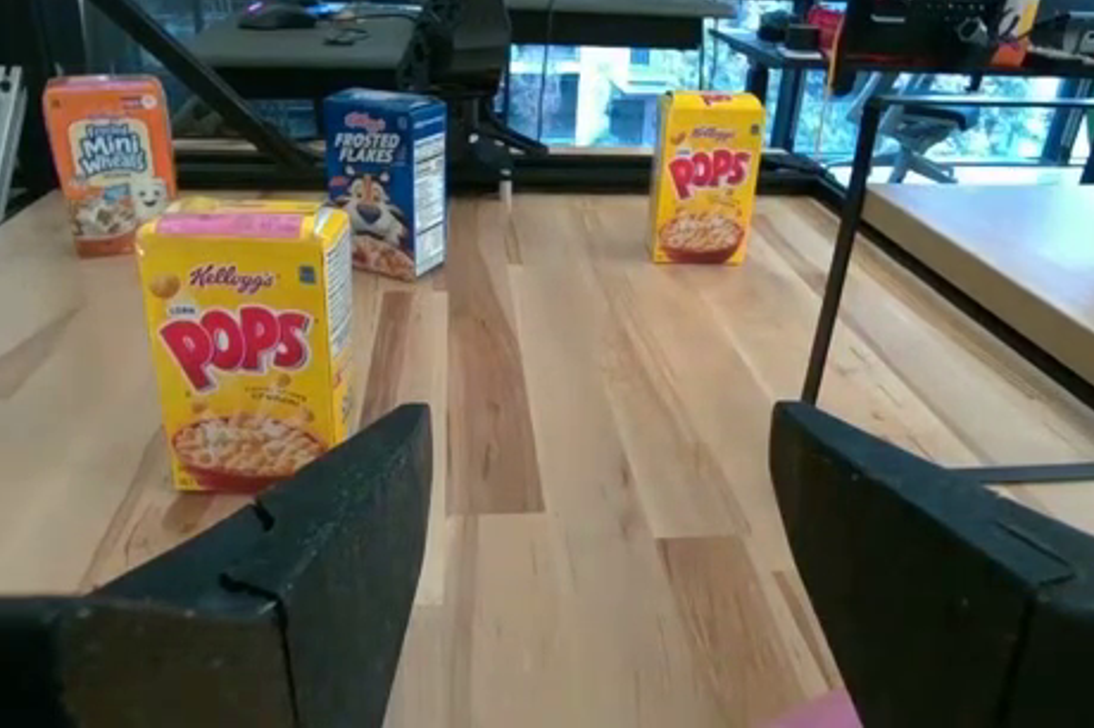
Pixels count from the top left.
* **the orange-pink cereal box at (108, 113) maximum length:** 12.5 centimetres
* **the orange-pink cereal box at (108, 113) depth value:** 53.4 centimetres
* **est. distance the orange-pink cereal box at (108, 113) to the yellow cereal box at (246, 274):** 32.4 centimetres
